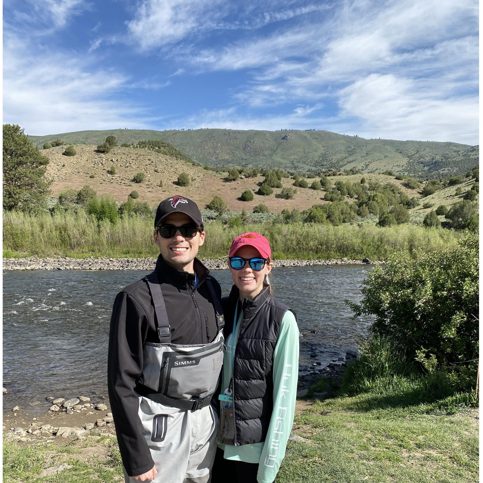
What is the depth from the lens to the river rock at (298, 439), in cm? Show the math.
Opposite edges: (288, 438), (311, 442)
True span across the view ≈ 24.2 cm
Apparent span = √((311 - 288)² + (442 - 438)²) = 23 px
Focal length ≈ 380 px
Depth = focal length · true span / apparent span = 380 · 24.2 / 23 = 399.8 cm
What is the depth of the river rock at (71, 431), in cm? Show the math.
Opposite edges: (56, 432), (87, 432)
True span across the view ≈ 37.2 cm
Apparent span = 87 - 56 = 31 px
Depth = focal length · true span / apparent span = 380 · 37.2 / 31 = 456.0 cm
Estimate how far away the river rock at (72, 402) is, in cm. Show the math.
Opposite edges: (63, 406), (79, 399)
True span across the view ≈ 25.5 cm
Apparent span = √((79 - 63)² + (406 - 399)²) = 17 px
Depth = focal length · true span / apparent span = 380 · 25.5 / 17 = 570.0 cm
